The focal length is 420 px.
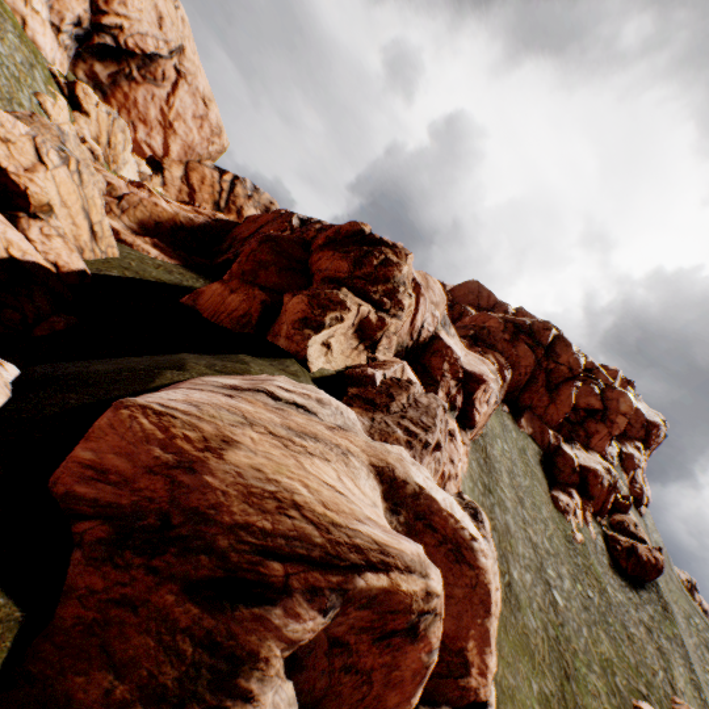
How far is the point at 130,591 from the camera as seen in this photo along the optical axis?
4.14 meters

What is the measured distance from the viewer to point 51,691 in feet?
11.2

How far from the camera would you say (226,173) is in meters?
70.3

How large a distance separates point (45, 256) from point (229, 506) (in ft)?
78.0

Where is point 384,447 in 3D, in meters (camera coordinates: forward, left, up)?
(8.27, -0.57, -1.85)

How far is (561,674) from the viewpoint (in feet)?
97.4

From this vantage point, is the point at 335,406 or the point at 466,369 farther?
the point at 466,369

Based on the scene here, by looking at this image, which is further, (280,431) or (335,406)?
(335,406)

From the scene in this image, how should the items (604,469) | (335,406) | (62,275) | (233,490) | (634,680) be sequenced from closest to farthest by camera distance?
1. (233,490)
2. (335,406)
3. (62,275)
4. (634,680)
5. (604,469)

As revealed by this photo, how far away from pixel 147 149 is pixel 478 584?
72.1m

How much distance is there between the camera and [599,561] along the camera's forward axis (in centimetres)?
4683

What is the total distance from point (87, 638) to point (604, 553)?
192 ft

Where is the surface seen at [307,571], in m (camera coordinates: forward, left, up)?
(4.57, 0.53, -2.44)

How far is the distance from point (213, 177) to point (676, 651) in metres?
86.2

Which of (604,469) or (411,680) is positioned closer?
(411,680)

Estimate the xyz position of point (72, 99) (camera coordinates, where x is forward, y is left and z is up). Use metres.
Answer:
(45.87, 30.54, 27.51)

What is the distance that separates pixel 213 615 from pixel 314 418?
15.6 feet

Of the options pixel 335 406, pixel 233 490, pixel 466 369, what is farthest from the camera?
pixel 466 369

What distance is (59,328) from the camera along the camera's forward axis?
1744cm

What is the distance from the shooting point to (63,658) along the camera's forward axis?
3.62 meters

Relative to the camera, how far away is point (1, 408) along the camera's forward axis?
7.61 metres

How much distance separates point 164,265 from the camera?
33480 millimetres

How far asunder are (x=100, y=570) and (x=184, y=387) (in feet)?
13.0
